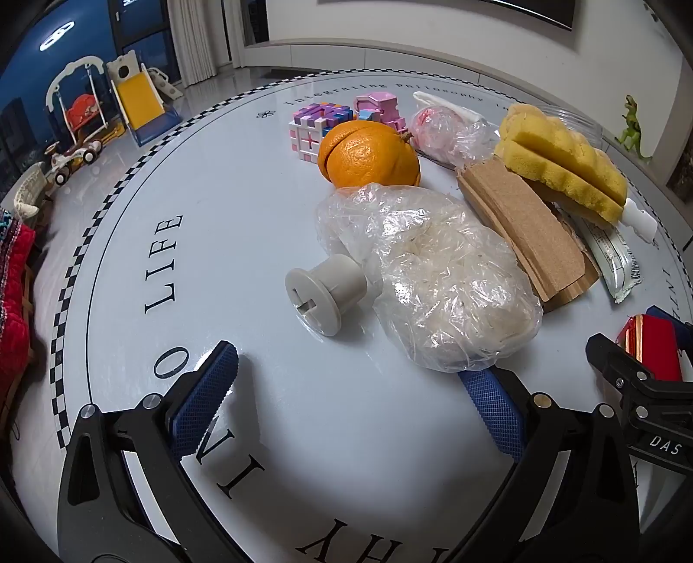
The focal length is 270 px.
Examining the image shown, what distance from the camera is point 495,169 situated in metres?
0.131

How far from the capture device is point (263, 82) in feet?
5.803

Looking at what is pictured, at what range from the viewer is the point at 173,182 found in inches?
7.66

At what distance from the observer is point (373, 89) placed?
12.67 inches

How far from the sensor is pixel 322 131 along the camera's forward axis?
0.171m

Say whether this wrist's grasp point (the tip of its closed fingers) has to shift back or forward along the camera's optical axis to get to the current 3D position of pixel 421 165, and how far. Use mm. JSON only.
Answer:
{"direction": "forward", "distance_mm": 67}

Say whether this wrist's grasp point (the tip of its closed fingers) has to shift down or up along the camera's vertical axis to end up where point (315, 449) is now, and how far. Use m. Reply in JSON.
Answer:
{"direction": "down", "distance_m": 0.034}

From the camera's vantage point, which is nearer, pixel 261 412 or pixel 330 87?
pixel 261 412

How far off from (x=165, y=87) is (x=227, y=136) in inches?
111.16

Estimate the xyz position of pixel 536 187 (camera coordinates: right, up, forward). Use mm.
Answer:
(113, 53, 125)

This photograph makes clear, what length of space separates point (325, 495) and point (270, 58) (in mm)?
2316

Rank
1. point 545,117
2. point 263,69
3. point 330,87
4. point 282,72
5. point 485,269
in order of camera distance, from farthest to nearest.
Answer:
point 263,69 → point 282,72 → point 330,87 → point 545,117 → point 485,269

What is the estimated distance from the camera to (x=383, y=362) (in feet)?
0.364

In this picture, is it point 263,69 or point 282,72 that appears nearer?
point 282,72

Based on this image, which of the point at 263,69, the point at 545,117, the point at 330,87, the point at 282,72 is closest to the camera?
the point at 545,117

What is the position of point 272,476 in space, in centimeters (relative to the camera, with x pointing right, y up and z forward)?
(-3.1, -8.0, 8.2)

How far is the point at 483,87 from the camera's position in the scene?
39.4 cm

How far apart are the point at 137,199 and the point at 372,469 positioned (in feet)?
0.891

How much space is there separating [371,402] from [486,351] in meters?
0.051

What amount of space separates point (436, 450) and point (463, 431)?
0.047 ft

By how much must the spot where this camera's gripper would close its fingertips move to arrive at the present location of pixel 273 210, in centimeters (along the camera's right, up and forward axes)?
(-4.8, 7.7, 3.5)

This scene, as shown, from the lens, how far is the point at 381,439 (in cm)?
9.2

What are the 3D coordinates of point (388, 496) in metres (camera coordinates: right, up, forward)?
(0.016, -0.087, 0.077)

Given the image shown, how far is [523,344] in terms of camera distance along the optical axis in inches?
3.07

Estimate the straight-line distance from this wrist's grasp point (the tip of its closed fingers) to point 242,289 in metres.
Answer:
0.062
